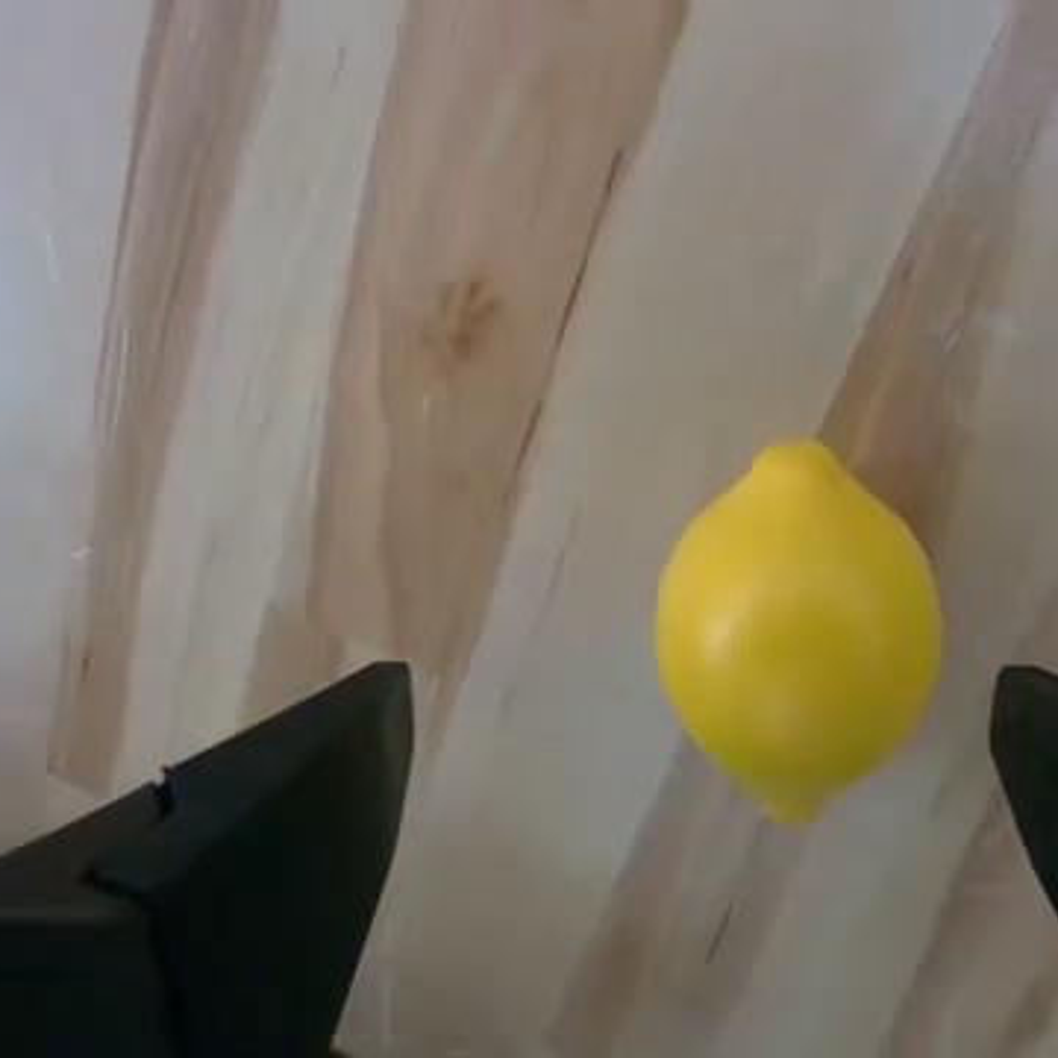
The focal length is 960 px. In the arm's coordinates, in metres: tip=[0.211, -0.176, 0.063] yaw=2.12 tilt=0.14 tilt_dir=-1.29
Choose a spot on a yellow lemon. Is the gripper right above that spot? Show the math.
Yellow lemon: at (797, 592)
Going straight down, the gripper lands at: (719, 601)
Gap right in the image ≈ 0.011 m
Gap up in the image ≈ 0.003 m
Image right, in the arm's axes = (cos(yaw), sin(yaw)) = (cos(2.12), sin(2.12)) = (-0.522, 0.853)
Image up, in the arm's axes = (-sin(yaw), cos(yaw)) = (-0.853, -0.522)
Move = gap right × image right + gap up × image up = 0.011 × (-0.522, 0.853) + 0.003 × (-0.853, -0.522) = (-0.008, 0.008) m
New position = tip + move = (0.211, -0.176) + (-0.008, 0.008) = (0.203, -0.168) m
Length of the move = √((-0.008)² + 0.008²) = 0.011 m
Lined up (within 0.02 m)? 0.011 < 0.02, so yes
